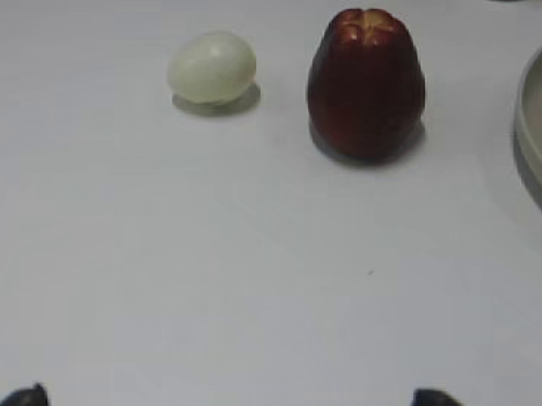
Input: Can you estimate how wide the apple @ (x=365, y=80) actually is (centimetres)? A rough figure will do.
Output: 6
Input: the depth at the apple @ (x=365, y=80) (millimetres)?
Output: 382
